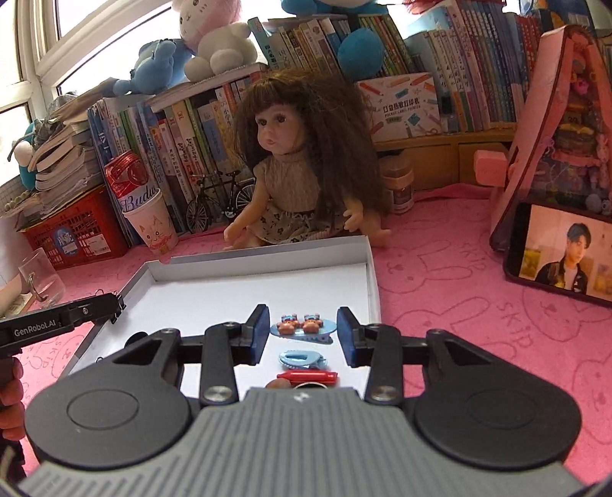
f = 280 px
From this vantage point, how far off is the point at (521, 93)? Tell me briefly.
Looks like 34.4 cm.
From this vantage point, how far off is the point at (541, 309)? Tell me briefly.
Looks like 18.6 cm.
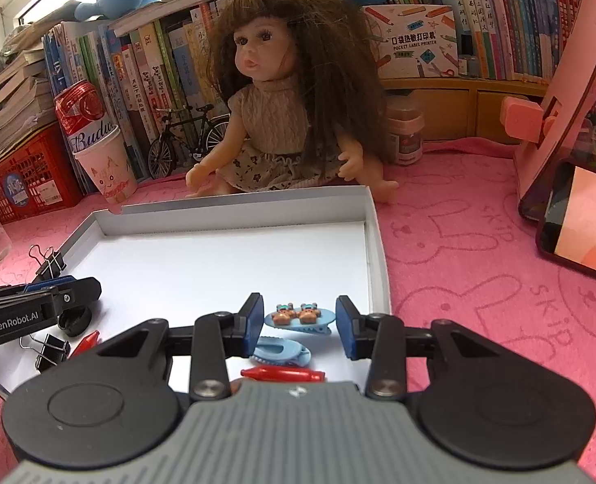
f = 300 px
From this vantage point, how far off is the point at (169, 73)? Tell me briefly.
Looks like 36.1 cm.
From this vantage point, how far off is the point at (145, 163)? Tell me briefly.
Looks like 42.7 cm.
